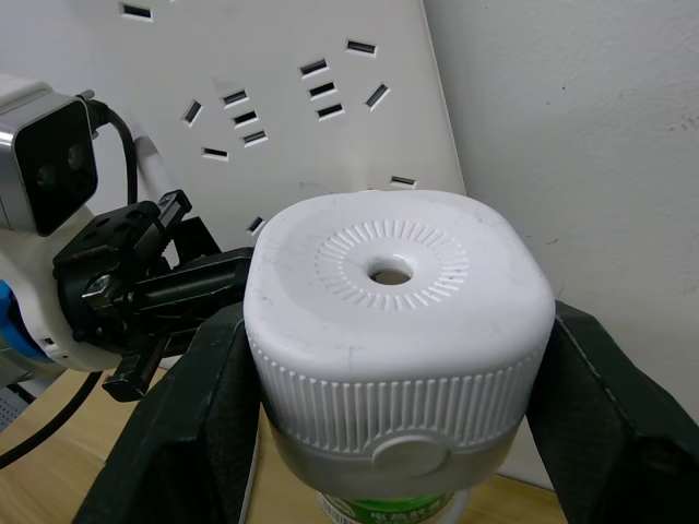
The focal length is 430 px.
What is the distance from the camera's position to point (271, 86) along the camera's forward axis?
0.123 meters

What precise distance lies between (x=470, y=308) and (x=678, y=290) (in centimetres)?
14.0

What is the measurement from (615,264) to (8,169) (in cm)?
21.2

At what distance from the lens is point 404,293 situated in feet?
0.250

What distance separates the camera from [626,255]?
0.162m

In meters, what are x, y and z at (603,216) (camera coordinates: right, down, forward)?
(0.094, -0.017, 0.156)

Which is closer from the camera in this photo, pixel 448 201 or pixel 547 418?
pixel 547 418

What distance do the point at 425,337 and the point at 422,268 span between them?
0.83 inches

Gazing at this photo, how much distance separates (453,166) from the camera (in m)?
0.137

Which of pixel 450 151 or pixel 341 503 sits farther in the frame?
pixel 450 151

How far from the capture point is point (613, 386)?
63 mm

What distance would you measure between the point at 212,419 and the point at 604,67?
144mm

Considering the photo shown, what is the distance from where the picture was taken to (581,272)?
6.89 inches

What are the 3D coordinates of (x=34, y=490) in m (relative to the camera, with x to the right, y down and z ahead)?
(-0.310, 0.223, 0.411)

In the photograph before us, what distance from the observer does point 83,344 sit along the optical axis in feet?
0.509

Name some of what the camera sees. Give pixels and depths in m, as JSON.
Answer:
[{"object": "heater", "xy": [395, 329], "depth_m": 0.067}]

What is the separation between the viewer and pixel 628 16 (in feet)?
0.386

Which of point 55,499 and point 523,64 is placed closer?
point 523,64
